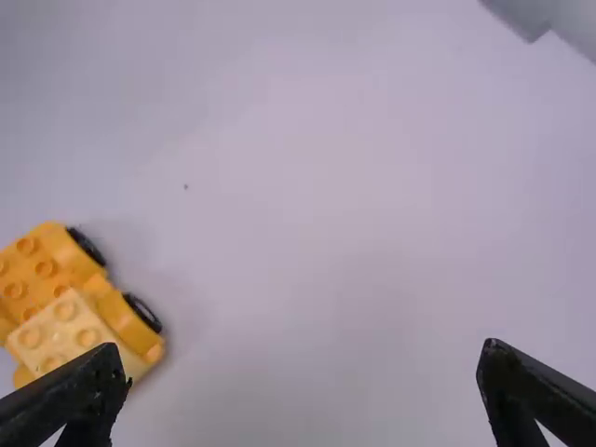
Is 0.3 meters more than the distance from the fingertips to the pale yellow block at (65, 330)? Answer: yes
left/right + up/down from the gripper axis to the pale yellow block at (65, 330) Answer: left 0.100 meters, down 0.034 meters
